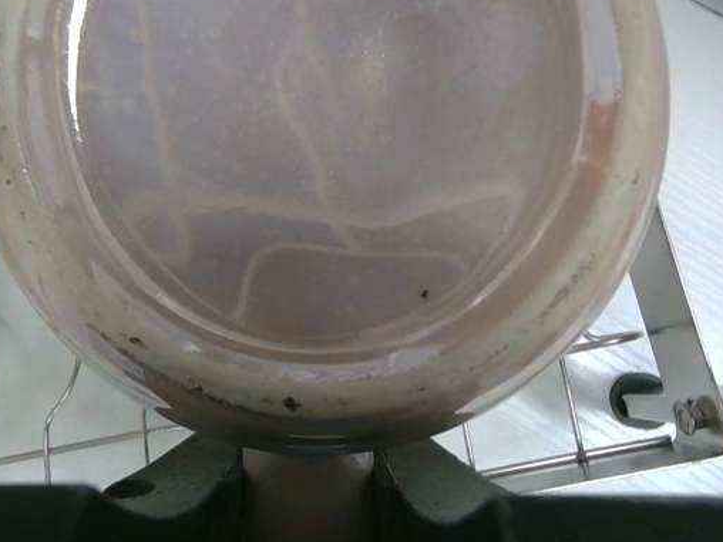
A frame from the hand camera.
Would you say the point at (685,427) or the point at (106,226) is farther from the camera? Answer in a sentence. Between the point at (685,427) and the point at (106,226), the greater distance from the camera belongs to the point at (685,427).
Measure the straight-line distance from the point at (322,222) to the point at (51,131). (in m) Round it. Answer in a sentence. The point at (322,222) and the point at (51,131) are 0.04 m apart.
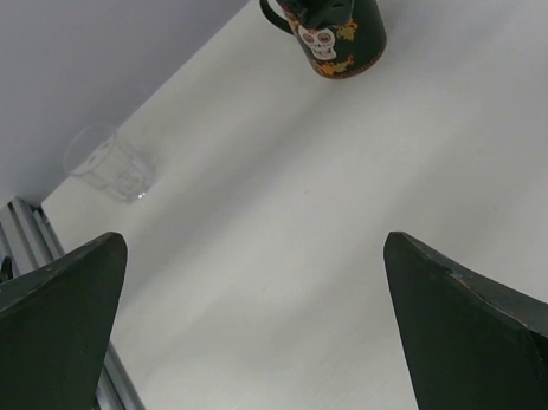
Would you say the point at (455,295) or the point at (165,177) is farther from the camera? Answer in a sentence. Between the point at (455,295) and the point at (165,177), the greater distance from the camera belongs to the point at (165,177).
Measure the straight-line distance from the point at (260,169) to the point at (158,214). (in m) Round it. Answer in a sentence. The point at (260,169) and the point at (158,214) are 0.15 m apart.
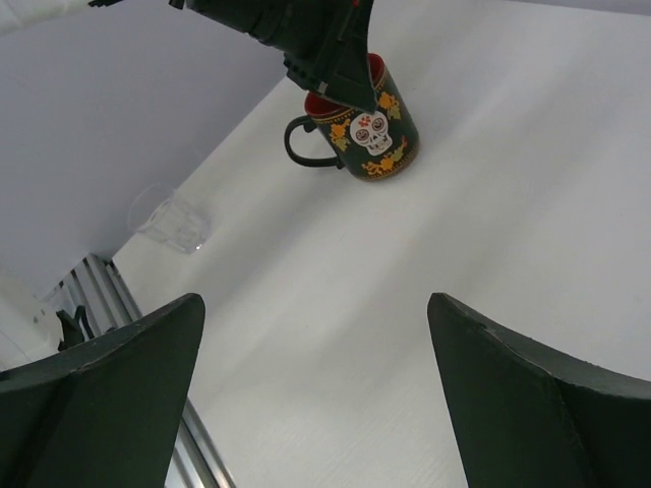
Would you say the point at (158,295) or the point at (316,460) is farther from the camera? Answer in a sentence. Between the point at (158,295) and the point at (316,460), the greater distance from the camera belongs to the point at (158,295).
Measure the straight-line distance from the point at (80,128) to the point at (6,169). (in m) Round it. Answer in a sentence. The point at (80,128) and the point at (6,169) are 0.12 m apart.
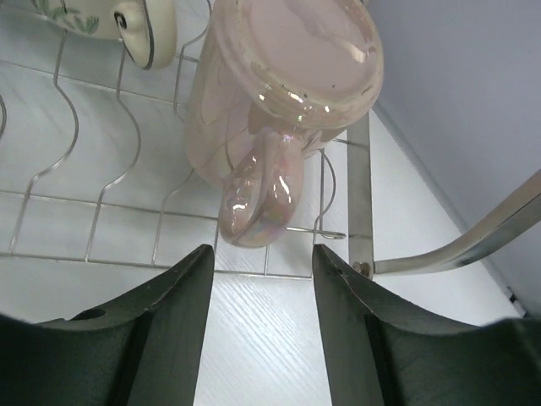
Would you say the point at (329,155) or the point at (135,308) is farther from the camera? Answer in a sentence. Between the point at (329,155) and the point at (135,308), the greater distance from the camera belongs to the point at (329,155).
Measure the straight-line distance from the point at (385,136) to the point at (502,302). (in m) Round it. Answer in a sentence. The point at (385,136) and the point at (502,302) are 0.24 m apart.
